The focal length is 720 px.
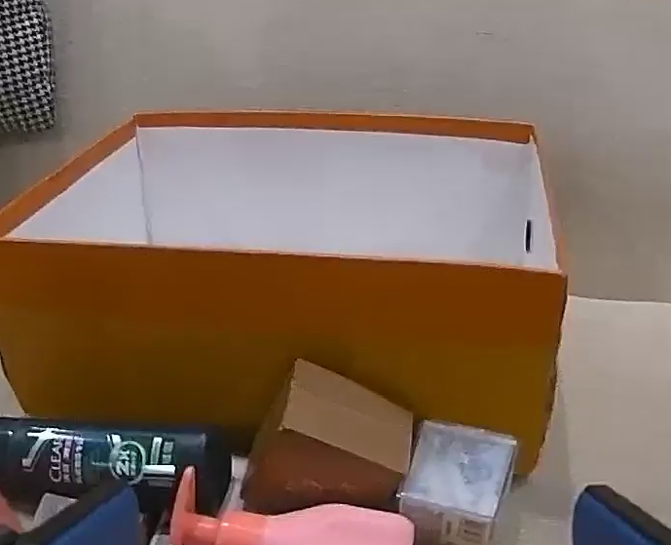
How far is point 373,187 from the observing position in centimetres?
52.1

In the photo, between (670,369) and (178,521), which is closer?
(178,521)

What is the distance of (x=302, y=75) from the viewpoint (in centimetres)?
54.4

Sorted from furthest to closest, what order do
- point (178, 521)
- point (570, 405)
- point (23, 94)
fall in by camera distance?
point (23, 94) > point (570, 405) > point (178, 521)

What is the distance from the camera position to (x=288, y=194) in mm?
537

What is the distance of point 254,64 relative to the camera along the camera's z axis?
54.9 cm

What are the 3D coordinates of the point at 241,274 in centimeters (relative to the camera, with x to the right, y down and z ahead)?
(-4.0, 0.1, 30.6)

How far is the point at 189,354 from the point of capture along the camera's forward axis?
33.7cm

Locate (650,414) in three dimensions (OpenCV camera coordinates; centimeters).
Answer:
(17.3, 7.8, 37.4)

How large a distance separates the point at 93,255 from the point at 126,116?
11.63 inches

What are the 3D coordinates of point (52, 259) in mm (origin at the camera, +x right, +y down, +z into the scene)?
(-135, -7, 331)

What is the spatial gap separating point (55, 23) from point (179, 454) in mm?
420

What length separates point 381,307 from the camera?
0.979ft

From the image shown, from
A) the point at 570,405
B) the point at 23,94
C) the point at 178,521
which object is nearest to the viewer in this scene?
the point at 178,521

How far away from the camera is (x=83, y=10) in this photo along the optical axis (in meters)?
0.557

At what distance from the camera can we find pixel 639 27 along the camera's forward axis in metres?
0.456

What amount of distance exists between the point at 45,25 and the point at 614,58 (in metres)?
0.447

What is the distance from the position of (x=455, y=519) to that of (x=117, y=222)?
343mm

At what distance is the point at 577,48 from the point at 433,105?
0.373 ft

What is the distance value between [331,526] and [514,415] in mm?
96

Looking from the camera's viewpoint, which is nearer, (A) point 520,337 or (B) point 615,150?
(A) point 520,337

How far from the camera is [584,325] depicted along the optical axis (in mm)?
478

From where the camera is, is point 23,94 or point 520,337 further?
point 23,94
